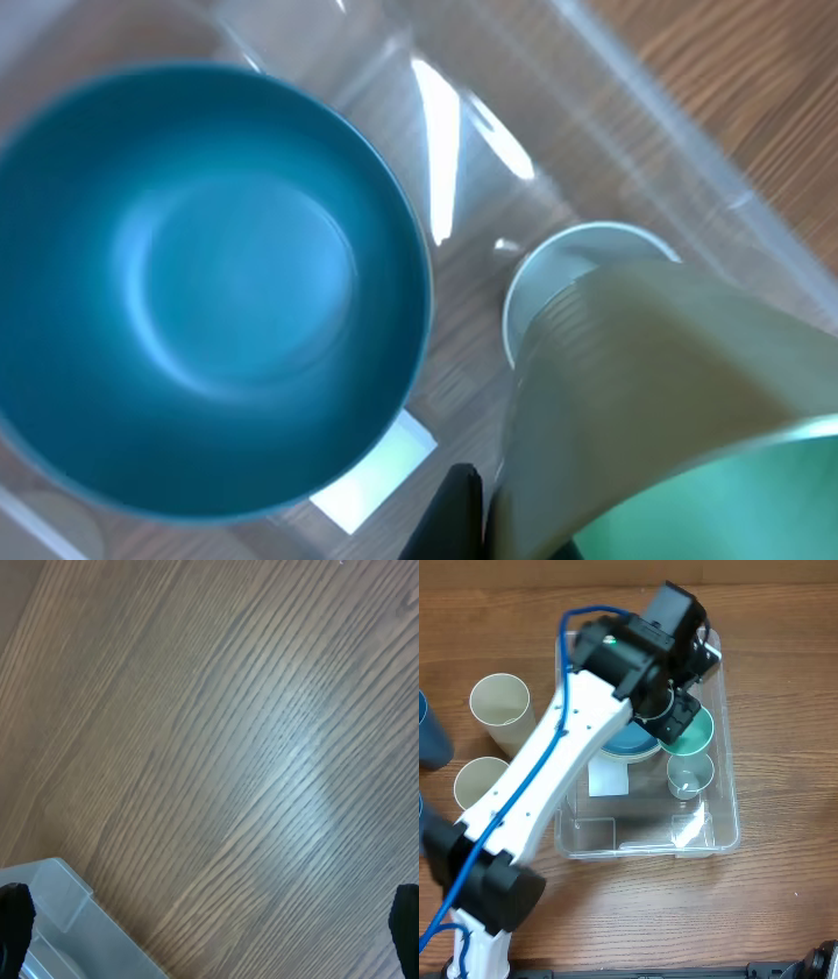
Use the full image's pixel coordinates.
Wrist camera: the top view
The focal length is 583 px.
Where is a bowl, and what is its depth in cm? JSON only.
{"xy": [191, 293], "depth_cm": 26.7}
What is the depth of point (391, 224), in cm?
23.9
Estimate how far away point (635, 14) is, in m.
0.308
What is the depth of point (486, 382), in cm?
31.9
